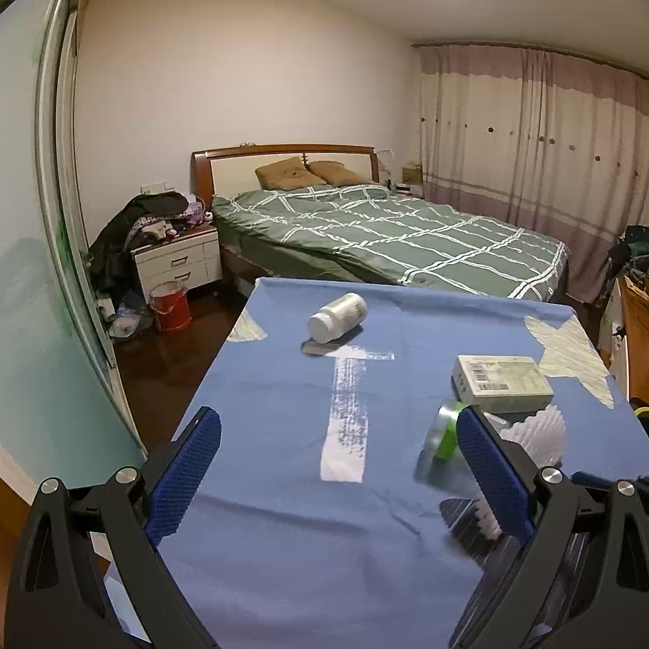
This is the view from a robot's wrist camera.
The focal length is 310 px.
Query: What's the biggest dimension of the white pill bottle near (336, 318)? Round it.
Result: The real-world length of the white pill bottle near (336, 318) comes to approximately 9 centimeters.
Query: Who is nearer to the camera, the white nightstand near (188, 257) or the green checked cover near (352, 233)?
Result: Of the green checked cover near (352, 233) and the white nightstand near (188, 257), the one nearer the lens is the green checked cover.
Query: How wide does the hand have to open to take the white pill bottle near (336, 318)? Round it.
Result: The breadth of the white pill bottle near (336, 318) is about 5 centimeters.
